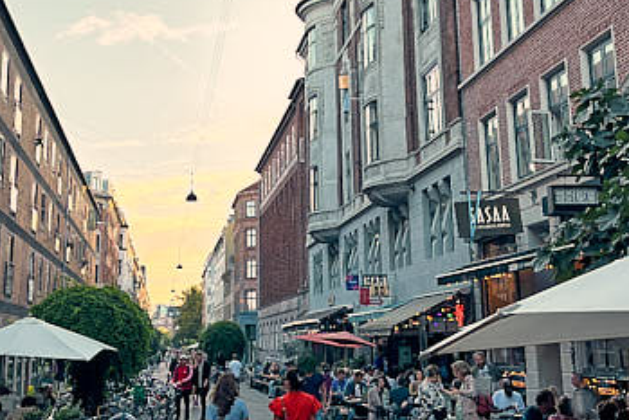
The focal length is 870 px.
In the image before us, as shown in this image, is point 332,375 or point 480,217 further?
point 332,375

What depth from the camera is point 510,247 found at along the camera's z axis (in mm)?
21674

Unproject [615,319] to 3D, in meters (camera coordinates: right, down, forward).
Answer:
(2.64, 0.96, 7.75)

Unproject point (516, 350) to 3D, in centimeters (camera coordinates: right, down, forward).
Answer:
(509, 353, 2224)

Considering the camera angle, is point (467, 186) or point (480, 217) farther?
point (467, 186)

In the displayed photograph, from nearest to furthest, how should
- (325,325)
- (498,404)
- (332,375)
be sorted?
(498,404), (332,375), (325,325)

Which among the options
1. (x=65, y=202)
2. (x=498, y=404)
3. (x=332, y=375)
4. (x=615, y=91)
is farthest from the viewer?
(x=65, y=202)

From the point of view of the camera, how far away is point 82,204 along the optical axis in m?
67.2

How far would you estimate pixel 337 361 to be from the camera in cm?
4563

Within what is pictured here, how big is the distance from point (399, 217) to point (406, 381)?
11.7 m

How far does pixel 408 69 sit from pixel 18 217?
702 inches

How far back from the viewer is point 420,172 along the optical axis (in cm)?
2911

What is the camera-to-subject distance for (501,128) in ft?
74.0

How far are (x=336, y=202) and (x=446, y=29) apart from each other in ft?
60.0

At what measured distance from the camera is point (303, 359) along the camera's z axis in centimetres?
3633

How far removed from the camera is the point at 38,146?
43288mm

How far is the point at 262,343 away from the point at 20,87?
45163 mm

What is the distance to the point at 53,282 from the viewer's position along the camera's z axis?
4899cm

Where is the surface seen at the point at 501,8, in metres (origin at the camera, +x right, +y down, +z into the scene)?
(4.96, -5.35, 22.80)

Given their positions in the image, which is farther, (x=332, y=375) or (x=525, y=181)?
(x=332, y=375)

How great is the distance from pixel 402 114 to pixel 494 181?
9.11m

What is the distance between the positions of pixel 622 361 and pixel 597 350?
102cm

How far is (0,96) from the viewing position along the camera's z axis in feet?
108
